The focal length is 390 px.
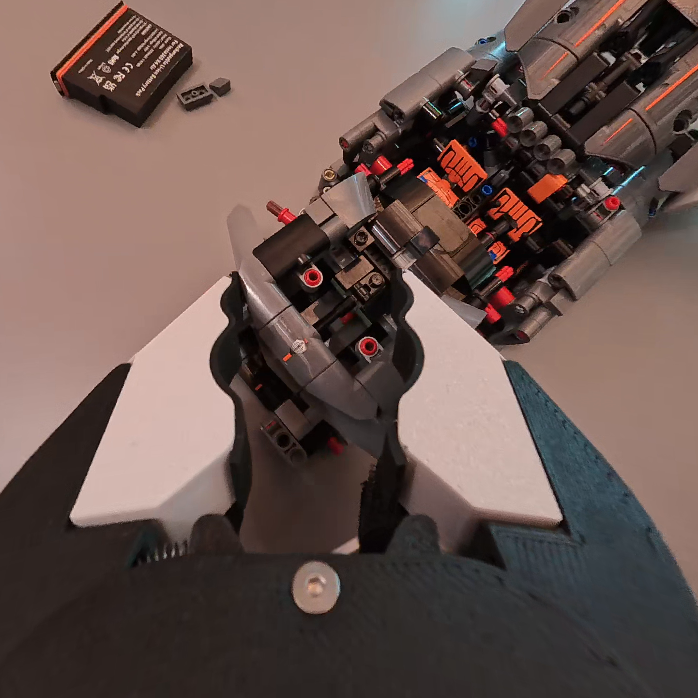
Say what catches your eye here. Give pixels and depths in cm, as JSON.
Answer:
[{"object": "black battery pack", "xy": [123, 66], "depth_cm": 16.7}, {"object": "lego car", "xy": [482, 204], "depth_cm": 16.8}, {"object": "pale table", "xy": [55, 254], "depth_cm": 15.5}]

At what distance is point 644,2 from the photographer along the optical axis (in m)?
0.148

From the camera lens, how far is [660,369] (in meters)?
0.223

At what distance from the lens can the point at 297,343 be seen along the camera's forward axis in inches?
5.10

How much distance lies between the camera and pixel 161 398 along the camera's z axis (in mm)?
80

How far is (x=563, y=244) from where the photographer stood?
17.1 cm

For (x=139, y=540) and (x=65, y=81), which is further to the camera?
(x=65, y=81)

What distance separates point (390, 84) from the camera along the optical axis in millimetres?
218

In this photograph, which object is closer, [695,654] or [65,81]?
[695,654]

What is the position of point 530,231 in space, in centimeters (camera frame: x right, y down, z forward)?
(7.7, -5.1, 17.0)

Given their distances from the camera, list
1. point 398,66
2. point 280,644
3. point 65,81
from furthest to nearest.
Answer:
point 398,66, point 65,81, point 280,644

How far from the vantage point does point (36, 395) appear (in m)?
0.145

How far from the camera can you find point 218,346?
9.5 cm

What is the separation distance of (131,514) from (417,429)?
0.051 meters

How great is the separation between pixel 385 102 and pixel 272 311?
0.104m

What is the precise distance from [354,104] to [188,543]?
0.735 ft

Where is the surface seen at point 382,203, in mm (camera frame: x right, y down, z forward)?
(13, -60, 157)

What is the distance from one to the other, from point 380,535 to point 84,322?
0.151 m
